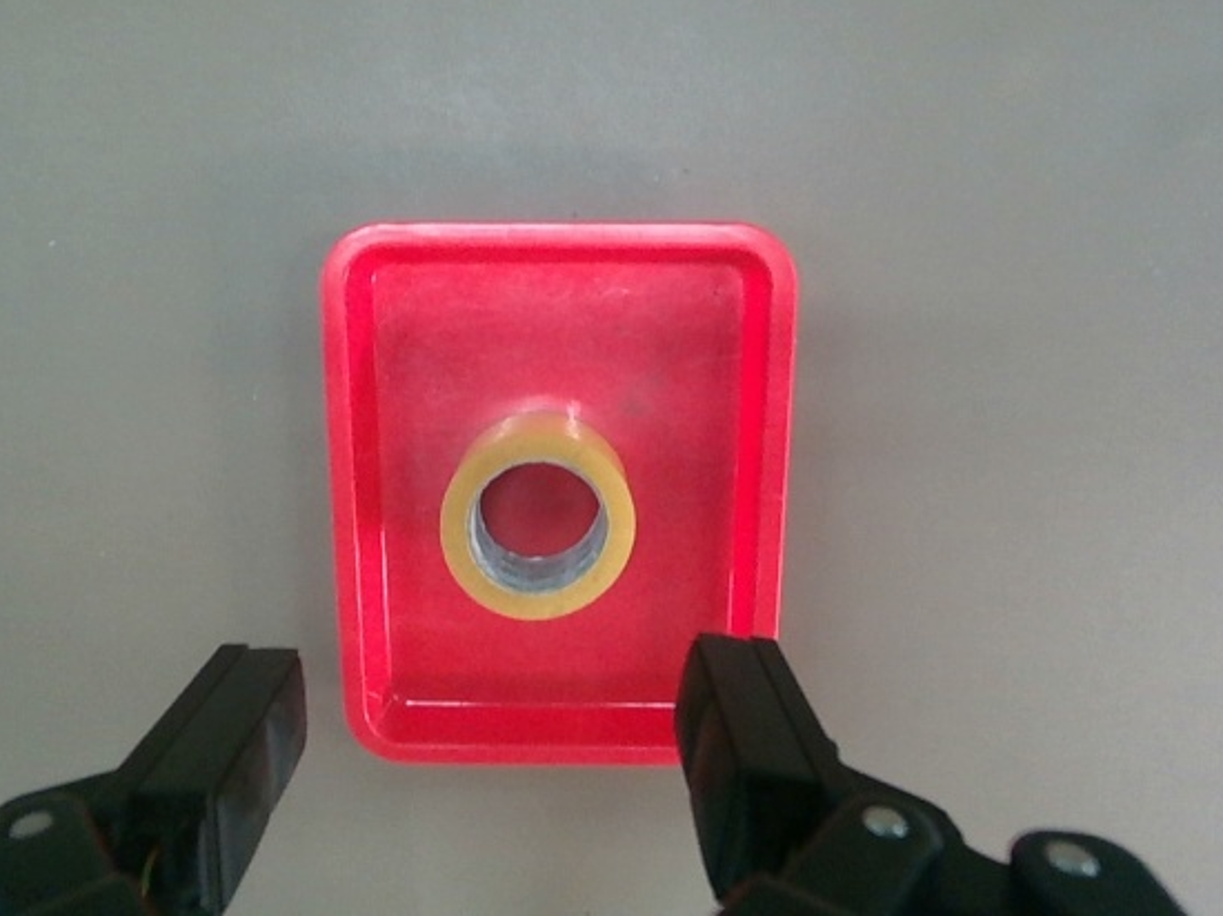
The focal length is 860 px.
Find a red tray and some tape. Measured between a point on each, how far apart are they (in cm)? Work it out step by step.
Red tray: at (648, 332), depth ≈ 51.1 cm
Tape: at (525, 588), depth ≈ 50.0 cm
Offset in the image plane ≈ 16.6 cm
Depth offset = 51.1 - 50.0 = 1.1 cm
Distance = sqrt(offset in the image plane^2 + depth offset^2) = sqrt(16.6^2 + 1.1^2) = 16.6 cm
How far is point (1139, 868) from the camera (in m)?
0.102
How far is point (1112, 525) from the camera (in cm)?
52.8
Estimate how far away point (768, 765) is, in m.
0.132
